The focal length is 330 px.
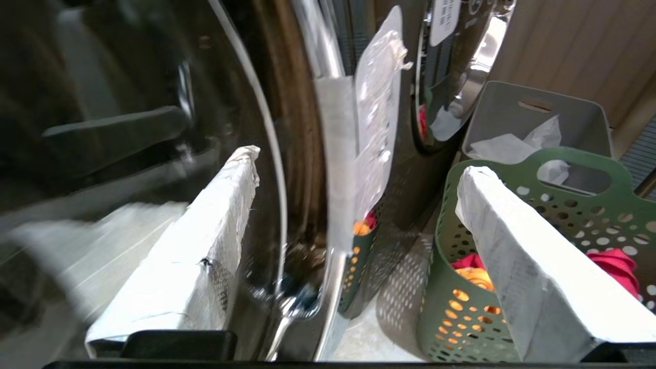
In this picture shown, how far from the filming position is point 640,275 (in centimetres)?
50.9

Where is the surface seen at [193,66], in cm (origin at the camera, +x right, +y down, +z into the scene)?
(-8.1, -7.2, 20.1)

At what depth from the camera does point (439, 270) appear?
0.41 m

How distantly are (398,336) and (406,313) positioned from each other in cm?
4.7

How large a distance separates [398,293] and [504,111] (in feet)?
1.74

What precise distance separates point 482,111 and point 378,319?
0.57 metres

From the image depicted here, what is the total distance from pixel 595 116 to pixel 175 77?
2.909ft

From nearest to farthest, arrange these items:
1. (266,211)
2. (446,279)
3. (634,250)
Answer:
(266,211) → (446,279) → (634,250)

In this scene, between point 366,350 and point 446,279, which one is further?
point 366,350

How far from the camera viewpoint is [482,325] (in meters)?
0.41

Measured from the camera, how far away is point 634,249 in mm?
523

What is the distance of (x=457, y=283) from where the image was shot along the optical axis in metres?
0.39

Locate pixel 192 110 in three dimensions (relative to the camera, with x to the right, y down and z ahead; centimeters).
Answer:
(-8.8, -4.9, 21.7)

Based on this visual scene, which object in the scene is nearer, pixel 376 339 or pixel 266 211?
pixel 266 211

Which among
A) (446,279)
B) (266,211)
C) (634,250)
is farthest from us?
(634,250)

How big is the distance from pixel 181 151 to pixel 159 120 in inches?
1.06

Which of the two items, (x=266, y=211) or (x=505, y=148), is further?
(x=505, y=148)

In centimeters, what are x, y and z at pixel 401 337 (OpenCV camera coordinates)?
(14.0, 28.9, 63.5)

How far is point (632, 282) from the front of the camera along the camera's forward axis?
49.9cm

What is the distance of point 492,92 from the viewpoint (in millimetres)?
819

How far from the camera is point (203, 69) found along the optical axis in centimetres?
20.4

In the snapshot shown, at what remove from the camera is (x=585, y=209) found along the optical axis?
1.786ft

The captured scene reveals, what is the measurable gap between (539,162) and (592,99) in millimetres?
361
